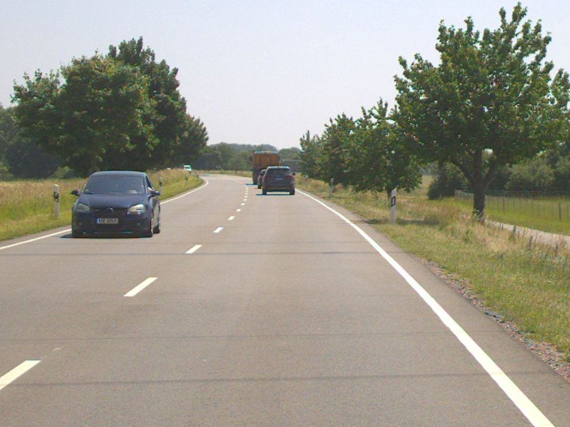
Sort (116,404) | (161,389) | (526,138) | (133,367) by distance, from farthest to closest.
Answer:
1. (526,138)
2. (133,367)
3. (161,389)
4. (116,404)

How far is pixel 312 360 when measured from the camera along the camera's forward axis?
15.6 m

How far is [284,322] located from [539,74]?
40.0 meters

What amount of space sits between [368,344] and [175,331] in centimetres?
208

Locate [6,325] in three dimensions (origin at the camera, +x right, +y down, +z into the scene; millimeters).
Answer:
(-2632, 1055, 18866)

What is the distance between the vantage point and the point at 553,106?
5891 centimetres

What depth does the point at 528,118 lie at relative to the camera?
56.4 m

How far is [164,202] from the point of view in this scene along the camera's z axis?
44.8 meters

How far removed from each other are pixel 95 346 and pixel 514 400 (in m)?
4.93

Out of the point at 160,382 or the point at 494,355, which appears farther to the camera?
the point at 494,355

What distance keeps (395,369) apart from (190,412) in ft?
10.4

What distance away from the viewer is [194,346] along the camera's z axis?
56.0ft

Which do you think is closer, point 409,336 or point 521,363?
point 521,363

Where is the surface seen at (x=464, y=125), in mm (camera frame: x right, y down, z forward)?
(5194, -2523, 57001)

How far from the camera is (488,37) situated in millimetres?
58563

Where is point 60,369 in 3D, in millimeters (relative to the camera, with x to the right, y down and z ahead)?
(-1685, 1164, 14985)

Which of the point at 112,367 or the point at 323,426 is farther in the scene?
the point at 112,367

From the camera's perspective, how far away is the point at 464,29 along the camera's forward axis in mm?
58474

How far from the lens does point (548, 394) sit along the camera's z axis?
13.4 meters

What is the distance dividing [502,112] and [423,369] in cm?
4241

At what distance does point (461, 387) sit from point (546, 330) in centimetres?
498

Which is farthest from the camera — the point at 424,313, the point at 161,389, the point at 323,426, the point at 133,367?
the point at 424,313

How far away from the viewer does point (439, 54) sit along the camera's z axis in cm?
5964
